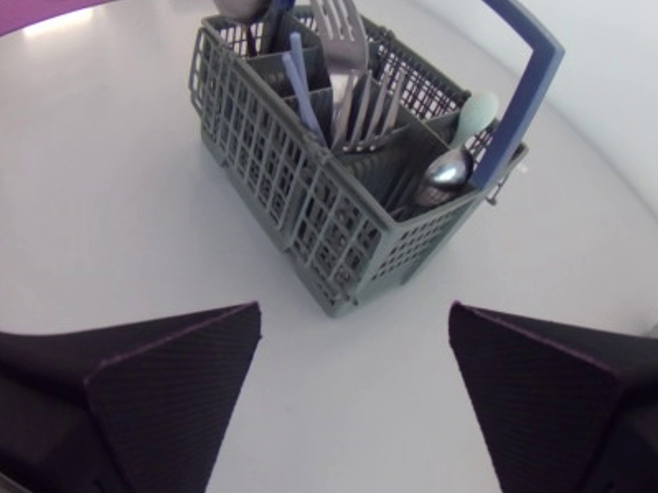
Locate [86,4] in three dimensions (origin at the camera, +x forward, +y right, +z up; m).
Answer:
(0.428, -0.417, 0.385)

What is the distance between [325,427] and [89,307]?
17.6 centimetres

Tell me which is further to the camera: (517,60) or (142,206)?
(517,60)

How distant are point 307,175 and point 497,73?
22.96 inches

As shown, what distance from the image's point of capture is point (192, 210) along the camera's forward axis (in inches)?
11.14

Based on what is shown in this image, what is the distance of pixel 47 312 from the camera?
207mm

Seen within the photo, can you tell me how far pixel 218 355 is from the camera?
82 mm

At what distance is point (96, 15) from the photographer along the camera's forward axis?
41.5cm

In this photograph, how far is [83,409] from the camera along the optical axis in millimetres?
42

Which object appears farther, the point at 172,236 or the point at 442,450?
the point at 172,236

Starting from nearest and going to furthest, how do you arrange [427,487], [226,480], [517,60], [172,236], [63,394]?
[63,394] < [226,480] < [427,487] < [172,236] < [517,60]

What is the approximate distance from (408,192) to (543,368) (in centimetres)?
17.1

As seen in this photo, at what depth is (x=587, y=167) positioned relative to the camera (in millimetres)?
494

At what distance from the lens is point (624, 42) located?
41.9 cm

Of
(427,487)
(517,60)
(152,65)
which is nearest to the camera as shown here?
(427,487)

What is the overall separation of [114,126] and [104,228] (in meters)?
0.121

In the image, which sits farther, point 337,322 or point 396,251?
point 337,322

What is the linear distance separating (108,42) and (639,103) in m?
0.838

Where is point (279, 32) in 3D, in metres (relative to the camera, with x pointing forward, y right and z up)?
(0.276, -0.045, 0.178)

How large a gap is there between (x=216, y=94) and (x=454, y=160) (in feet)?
0.558

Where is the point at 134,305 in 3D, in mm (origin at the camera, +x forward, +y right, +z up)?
(231, -133, -42)

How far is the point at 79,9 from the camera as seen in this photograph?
419 millimetres

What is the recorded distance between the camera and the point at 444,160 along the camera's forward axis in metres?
0.191
